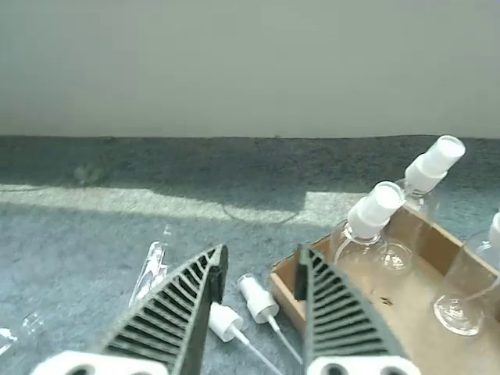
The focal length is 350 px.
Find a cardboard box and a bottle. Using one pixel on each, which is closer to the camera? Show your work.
Cardboard box: pixel (440, 351), depth ≈ 27.4 cm
Bottle: pixel (356, 240), depth ≈ 24.2 cm
Comparison: 24.2 < 27.4
Answer: bottle
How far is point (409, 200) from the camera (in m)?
0.272
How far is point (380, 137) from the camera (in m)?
0.474
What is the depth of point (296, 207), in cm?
39.2
